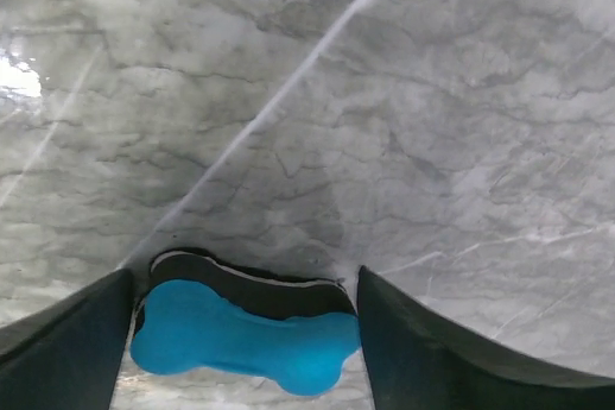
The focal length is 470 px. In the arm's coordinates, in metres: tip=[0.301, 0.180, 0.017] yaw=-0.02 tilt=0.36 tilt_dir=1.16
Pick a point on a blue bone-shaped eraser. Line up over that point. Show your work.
Blue bone-shaped eraser: pixel (238, 338)
Where the gripper would land: (241, 280)
Offset right in the picture ≈ -0.003 m
Offset up in the picture ≈ -0.011 m
Picture right, in the arm's axes = (cos(yaw), sin(yaw)) = (cos(-0.02), sin(-0.02)) = (1.000, -0.020)
Picture up, in the arm's axes = (-sin(yaw), cos(yaw)) = (0.020, 1.000)
Move = offset right · picture right + offset up · picture up = -0.003 · (1.000, -0.020) + (-0.011) · (0.020, 1.000) = (-0.003, -0.011) m
Goal = tip + move = (0.301, 0.180) + (-0.003, -0.011) = (0.298, 0.169) m
Distance to move = √((-0.003)² + (-0.011)²) = 0.011 m
Already lined up (within 0.02 m)? 0.011 < 0.02, so yes
